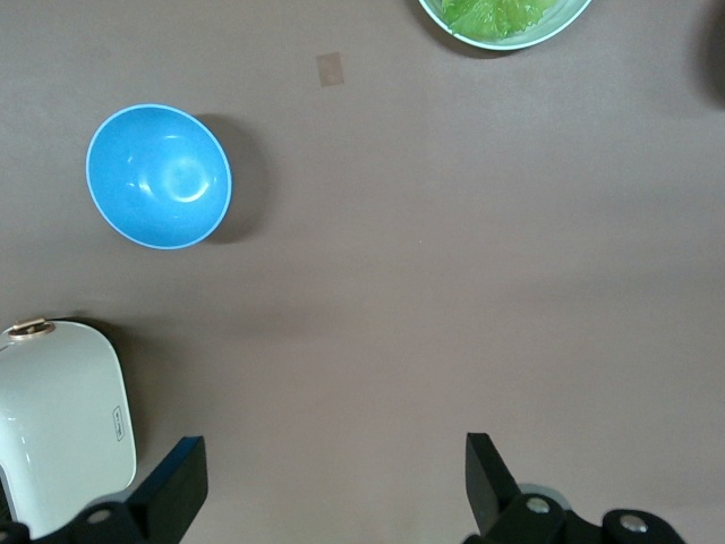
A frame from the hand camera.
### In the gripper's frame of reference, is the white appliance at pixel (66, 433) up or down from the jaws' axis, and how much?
Down: 10.8 centimeters

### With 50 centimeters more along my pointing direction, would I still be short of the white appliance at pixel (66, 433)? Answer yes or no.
No

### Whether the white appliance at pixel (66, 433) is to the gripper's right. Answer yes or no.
No

